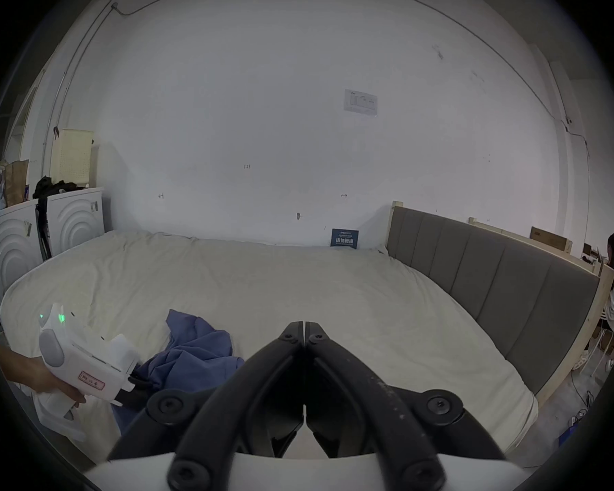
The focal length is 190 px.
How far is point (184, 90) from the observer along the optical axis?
0.88 metres

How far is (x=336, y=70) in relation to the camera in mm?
929

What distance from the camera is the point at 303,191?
1159 millimetres

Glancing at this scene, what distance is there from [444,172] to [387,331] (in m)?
1.33

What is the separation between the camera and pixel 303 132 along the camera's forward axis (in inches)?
41.48

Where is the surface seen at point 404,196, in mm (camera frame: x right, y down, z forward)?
(669, -332, 1203)

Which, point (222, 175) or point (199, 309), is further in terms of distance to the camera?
point (222, 175)

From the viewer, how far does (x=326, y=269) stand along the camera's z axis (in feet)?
2.78

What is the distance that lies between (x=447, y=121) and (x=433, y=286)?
133.8cm

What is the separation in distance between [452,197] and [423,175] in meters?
0.33

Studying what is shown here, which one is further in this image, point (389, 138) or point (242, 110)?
point (389, 138)

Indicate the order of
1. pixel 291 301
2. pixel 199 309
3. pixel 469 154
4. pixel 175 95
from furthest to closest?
pixel 469 154
pixel 175 95
pixel 291 301
pixel 199 309

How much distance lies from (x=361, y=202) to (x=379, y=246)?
312mm

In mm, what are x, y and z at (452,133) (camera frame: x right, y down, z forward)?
(1143, -871, 1068)

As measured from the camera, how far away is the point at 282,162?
1100 mm

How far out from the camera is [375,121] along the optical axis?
3.443 ft

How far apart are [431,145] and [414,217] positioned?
0.72 meters

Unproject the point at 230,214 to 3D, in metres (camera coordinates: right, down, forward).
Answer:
(-0.487, -0.194, 1.164)

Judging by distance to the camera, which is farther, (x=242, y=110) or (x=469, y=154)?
(x=469, y=154)

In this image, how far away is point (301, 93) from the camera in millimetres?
973

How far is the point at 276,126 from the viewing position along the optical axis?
103.2 cm

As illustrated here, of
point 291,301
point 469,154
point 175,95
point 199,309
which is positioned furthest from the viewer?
point 469,154

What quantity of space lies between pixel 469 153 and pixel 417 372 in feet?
5.61
